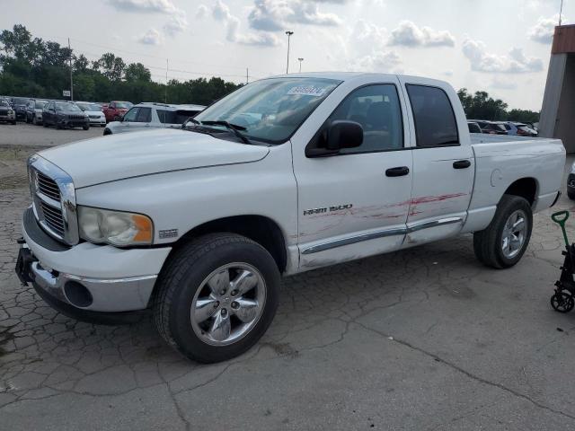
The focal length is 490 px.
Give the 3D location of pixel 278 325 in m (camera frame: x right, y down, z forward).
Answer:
(-0.07, 0.86, 3.80)

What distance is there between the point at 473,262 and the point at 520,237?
1.90 ft

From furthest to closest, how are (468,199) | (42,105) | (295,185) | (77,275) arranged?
1. (42,105)
2. (468,199)
3. (295,185)
4. (77,275)

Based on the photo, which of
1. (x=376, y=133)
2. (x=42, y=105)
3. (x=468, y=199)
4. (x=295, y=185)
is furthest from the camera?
(x=42, y=105)

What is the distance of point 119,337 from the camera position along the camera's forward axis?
139 inches

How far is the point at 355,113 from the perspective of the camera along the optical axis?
3.79m

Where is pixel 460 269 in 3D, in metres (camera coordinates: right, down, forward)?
(1.88, 0.59, 5.29)

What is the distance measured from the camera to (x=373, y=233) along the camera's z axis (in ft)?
12.7

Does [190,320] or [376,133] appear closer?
[190,320]

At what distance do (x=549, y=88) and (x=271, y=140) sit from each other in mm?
22345

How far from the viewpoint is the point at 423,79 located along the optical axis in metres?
4.44

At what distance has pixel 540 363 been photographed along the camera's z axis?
11.0ft

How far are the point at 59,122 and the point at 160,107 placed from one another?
50.5 feet

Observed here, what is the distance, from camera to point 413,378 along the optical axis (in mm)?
3117

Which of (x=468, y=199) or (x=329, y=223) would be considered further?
(x=468, y=199)

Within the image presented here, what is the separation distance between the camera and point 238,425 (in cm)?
262

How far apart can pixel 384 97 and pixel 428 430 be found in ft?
8.36

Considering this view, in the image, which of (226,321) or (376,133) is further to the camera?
(376,133)

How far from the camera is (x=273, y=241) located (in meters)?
3.46

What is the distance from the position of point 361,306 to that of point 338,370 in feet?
3.64

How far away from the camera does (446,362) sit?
10.9ft

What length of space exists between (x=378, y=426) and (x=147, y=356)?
5.17 ft

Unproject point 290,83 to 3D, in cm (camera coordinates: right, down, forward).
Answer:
(3, -110, 406)
